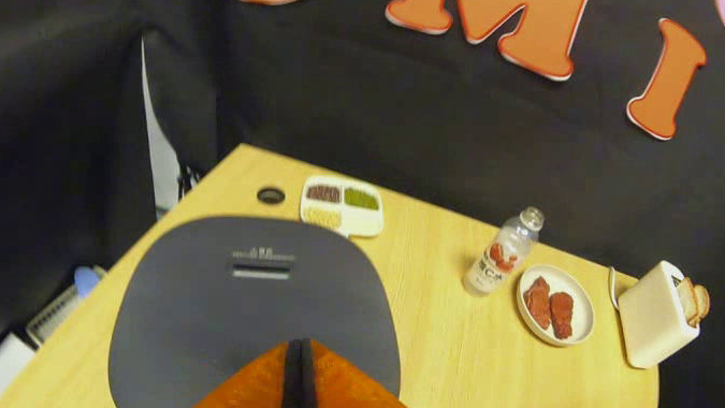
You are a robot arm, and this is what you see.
Q: For this image, determine the depth of the point at 249,278. (in centimetres) Leave out the unit.
A: 16.8
Q: Along the viewing direction, how far away is the point at 541,186 in centimetres? Leave out the unit.
A: 69.6
Q: dist the point at 541,186 to the point at 249,278 in centimetres? Leave out the unit.
A: 70.8
Q: Figure out whether the point at 582,238 or the point at 243,93 is nearer the camera.
A: point at 582,238
Q: Give the depth of the point at 578,271 relative to the camera. (in centimetres) Leave out the unit.
A: 72.7
Q: The point at 375,119 is it farther from camera than the point at 509,98? Yes or no?
A: Yes
